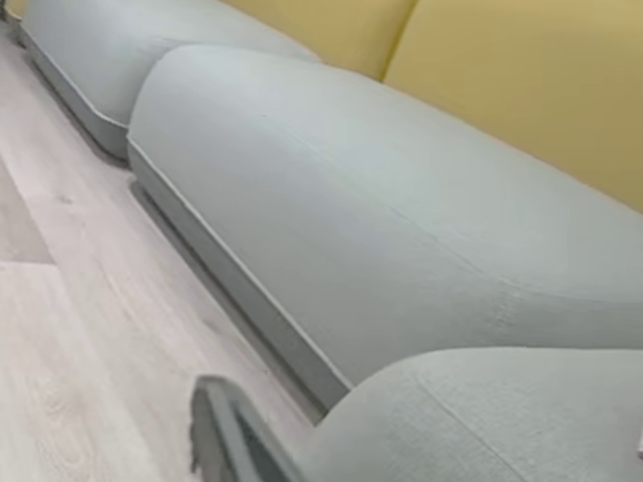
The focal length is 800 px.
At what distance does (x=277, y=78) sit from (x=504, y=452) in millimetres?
1112

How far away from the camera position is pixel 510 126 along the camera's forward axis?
1.805 meters

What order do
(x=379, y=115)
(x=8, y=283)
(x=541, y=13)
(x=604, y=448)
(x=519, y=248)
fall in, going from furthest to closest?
(x=541, y=13)
(x=379, y=115)
(x=8, y=283)
(x=519, y=248)
(x=604, y=448)

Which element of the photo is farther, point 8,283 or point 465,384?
point 8,283

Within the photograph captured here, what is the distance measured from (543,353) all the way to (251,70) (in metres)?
1.024

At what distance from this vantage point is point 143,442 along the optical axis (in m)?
1.011

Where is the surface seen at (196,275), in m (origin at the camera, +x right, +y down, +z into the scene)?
(-0.236, 0.065, 1.554)

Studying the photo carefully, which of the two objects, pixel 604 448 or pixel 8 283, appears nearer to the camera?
pixel 604 448

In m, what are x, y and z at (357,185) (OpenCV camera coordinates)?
(0.044, -0.080, 1.224)

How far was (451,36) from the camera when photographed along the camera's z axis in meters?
1.985

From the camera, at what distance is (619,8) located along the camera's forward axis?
1.676 meters

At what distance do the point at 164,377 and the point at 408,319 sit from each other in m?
0.362

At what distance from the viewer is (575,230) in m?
1.209

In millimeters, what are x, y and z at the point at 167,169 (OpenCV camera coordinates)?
(-311, -154, 1655)

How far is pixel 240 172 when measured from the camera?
1.422m

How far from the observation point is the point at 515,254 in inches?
42.13

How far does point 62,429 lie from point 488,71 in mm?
1257

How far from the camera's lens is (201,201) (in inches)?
59.94

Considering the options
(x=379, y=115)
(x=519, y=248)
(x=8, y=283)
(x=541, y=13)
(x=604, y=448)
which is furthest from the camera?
(x=541, y=13)

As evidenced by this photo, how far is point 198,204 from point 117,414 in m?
0.580

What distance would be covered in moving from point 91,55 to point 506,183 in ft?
3.894

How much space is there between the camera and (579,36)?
1.711m

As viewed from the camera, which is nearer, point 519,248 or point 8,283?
point 519,248
